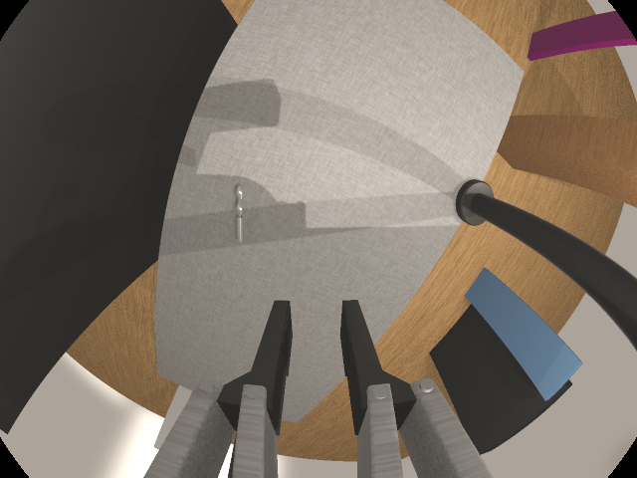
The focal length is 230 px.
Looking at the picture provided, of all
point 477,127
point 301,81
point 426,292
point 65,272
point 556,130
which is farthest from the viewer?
point 426,292

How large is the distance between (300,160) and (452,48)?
1.203ft

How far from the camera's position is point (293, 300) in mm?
459

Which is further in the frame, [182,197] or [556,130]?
[556,130]

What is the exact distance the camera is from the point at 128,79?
1.260 ft

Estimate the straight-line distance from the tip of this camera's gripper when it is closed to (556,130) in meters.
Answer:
1.448

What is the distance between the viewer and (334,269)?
0.435m

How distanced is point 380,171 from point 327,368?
0.492 m

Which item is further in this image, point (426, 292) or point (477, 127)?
point (426, 292)

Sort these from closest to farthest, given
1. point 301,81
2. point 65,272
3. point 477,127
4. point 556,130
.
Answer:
1. point 301,81
2. point 477,127
3. point 65,272
4. point 556,130

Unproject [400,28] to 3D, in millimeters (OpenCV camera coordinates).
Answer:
(142, -365, 270)

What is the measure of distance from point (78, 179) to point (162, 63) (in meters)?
0.438

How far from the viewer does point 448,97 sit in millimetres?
316

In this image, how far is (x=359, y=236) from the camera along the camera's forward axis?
0.411 metres

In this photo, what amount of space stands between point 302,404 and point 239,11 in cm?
194.9

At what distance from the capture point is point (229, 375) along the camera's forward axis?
0.564 m

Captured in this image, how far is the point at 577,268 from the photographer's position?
12.8cm

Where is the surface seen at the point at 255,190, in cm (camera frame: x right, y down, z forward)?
(-10.6, -8.1, 37.7)

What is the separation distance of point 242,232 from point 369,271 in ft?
0.811

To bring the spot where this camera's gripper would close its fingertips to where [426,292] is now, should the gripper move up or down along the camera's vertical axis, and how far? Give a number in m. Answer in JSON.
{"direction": "down", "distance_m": 0.356}

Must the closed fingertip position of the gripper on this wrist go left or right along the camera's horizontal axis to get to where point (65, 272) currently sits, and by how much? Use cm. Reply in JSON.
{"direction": "left", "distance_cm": 76.4}

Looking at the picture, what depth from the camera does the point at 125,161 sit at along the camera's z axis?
56.1cm

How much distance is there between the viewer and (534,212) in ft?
4.436

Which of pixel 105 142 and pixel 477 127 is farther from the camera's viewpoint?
pixel 105 142

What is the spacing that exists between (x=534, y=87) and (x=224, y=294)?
2350 millimetres

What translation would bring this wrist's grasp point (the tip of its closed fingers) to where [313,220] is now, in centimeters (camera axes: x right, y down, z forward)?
(-0.8, -7.1, 28.9)

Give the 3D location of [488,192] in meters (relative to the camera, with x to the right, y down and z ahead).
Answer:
(0.327, -0.089, 0.361)
